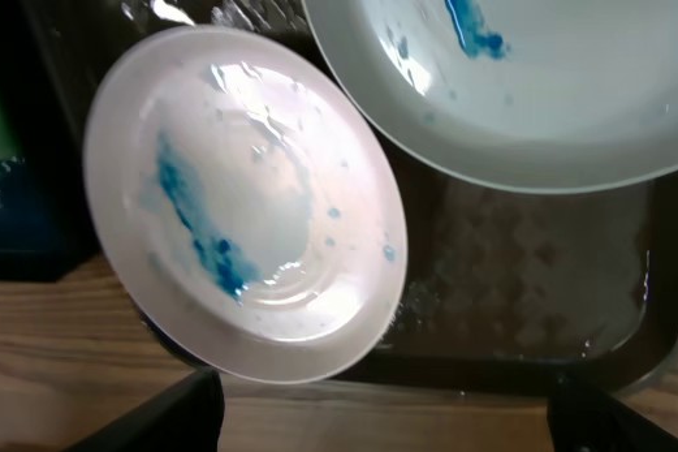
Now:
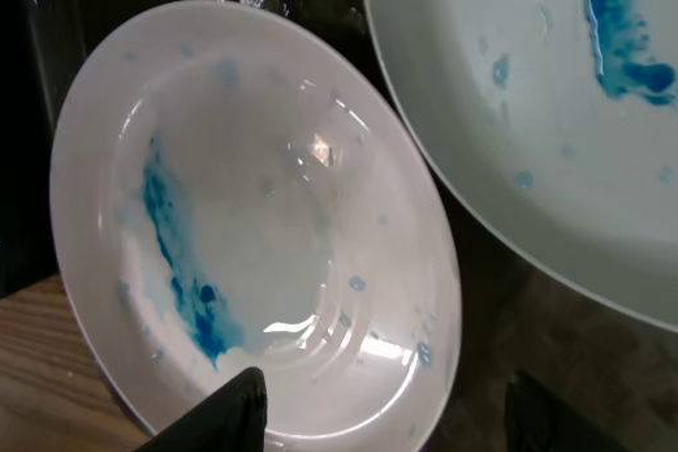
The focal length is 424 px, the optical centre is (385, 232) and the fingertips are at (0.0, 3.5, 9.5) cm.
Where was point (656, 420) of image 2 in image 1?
[540, 263]
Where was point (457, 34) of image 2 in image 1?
[371, 27]
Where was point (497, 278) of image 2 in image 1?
[426, 190]
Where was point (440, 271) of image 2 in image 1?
[387, 192]
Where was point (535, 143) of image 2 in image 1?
[432, 93]
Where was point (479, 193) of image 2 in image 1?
[401, 131]
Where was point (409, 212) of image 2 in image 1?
[360, 155]
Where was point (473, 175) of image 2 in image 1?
[395, 120]
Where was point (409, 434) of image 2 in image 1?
[386, 310]
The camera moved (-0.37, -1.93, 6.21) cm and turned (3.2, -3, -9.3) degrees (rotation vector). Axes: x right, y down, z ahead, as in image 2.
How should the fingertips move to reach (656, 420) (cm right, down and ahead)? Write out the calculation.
Match in image 1: (540, 263)
Lens distortion: small
With the camera's turn undone = (540, 263) rotated by (-3.2, 3, 9.3) degrees = (558, 315)
Disparity in y = 315 − 420 = -105 px
Pixels from centre = 315 − 232 = 83 px
Depth = (focal length × move down − pixels from centre × move ahead) ÷ disparity = (424 × (-1.93) − 83 × 6.21) ÷ (-105) = (-818.32 − 515.43) ÷ (-105) = -1333.75 ÷ (-105) = 12.7 cm
Right of the camera = (x − centre x) × depth ÷ focal length = (656 − 385) × 12.7 ÷ 424 = 8.1 cm
Down from the camera = (y − centre y) × depth ÷ focal length = (420 − 232) × 12.7 ÷ 424 = 5.6 cm
Offset = (right, down, depth) − fingertips = (8.1, 5.6, 12.7) − (0.0, 3.5, 9.5) = (8.1, 2.1, 3.2) cm
Would the fingertips close on that exact spot? no
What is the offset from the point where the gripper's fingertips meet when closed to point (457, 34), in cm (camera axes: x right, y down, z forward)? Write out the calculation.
Match in image 1: (371, 27)
Lens distortion: small
With the camera's turn undone = (371, 27) rotated by (-3.2, 3, 9.3) degrees = (424, 57)
Disparity in x = 424 − 457 = -33 px
Pixels from centre = 424 − 385 = 39 px
Depth = (focal length × move right − pixels from centre × move ahead) ÷ disparity = (424 × (-0.37) − 39 × 6.21) ÷ (-33) = (-156.88 − 242.19) ÷ (-33) = -399.07 ÷ (-33) = 12.1 cm
Right of the camera = (x − centre x) × depth ÷ focal length = (457 − 385) × 12.1 ÷ 424 = 2.1 cm
Down from the camera = (y − centre y) × depth ÷ focal length = (34 − 232) × 12.1 ÷ 424 = -5.7 cm
Offset = (right, down, depth) − fingertips = (2.1, -5.7, 12.1) − (0.0, 3.5, 9.5) = (2.1, -9.2, 2.6) cm
Would the fingertips close on that exact spot? no
